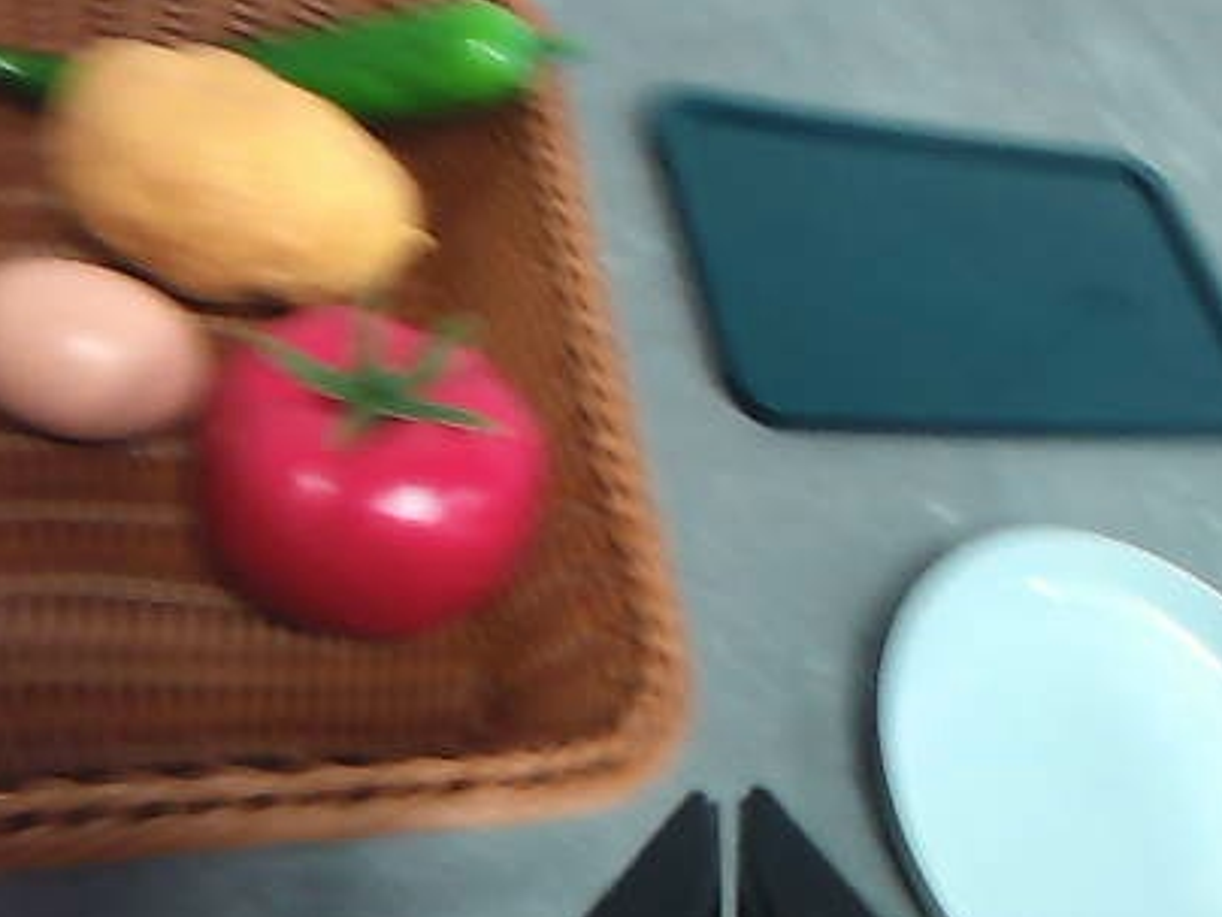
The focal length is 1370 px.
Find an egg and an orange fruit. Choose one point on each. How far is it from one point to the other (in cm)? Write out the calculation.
Egg: at (74, 346), depth ≈ 33.3 cm
Orange fruit: at (228, 174), depth ≈ 35.7 cm
Gap in the image plane ≈ 5.5 cm
Depth gap = 35.7 − 33.3 = 2.4 cm
Total distance = √(gap in the image plane² + depth gap²) = √(5.5² + 2.4²) = 6.0 cm
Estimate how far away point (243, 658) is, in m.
0.347
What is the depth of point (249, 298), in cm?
38.2
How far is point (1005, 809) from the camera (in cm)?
42.4
